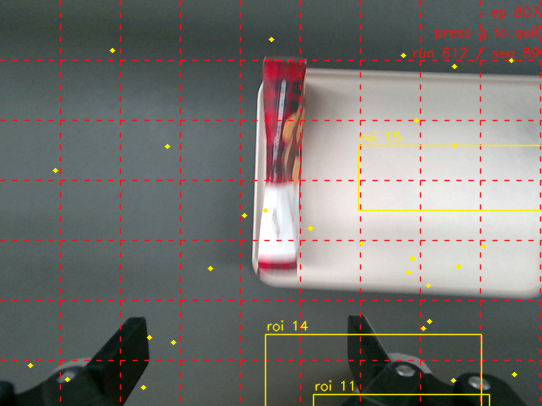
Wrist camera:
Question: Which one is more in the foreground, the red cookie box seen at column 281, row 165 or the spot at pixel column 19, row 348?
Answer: red cookie box seen at column 281, row 165

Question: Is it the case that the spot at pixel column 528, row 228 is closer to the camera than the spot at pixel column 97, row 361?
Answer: no

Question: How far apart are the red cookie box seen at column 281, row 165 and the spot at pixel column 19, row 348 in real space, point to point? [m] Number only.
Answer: 0.460

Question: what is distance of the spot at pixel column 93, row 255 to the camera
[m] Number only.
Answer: 0.457

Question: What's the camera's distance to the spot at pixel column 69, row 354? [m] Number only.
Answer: 0.475

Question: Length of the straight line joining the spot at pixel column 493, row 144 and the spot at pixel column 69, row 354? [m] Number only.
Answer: 0.625

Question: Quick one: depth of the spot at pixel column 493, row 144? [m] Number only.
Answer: 0.418

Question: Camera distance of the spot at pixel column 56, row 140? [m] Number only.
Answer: 0.440

